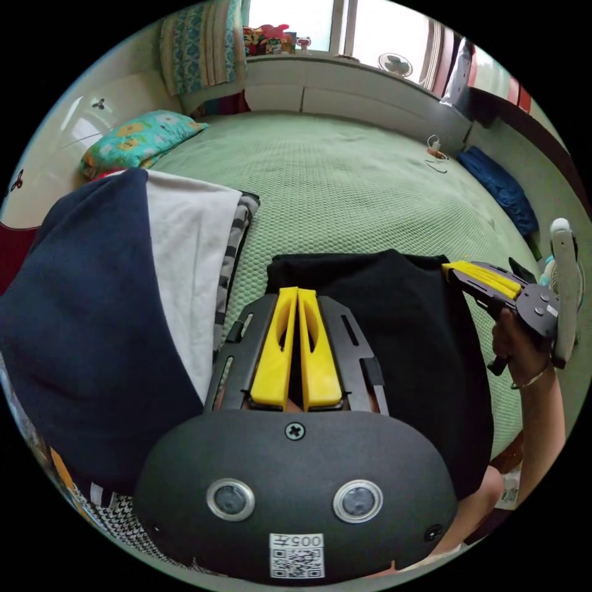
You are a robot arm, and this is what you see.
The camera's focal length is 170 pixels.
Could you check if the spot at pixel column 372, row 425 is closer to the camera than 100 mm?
yes

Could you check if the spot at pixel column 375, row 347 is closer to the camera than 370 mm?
yes

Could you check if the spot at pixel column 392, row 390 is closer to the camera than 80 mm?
no

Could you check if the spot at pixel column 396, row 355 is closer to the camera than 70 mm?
no

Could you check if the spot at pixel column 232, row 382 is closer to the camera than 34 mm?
no

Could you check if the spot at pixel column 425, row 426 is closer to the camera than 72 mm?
no

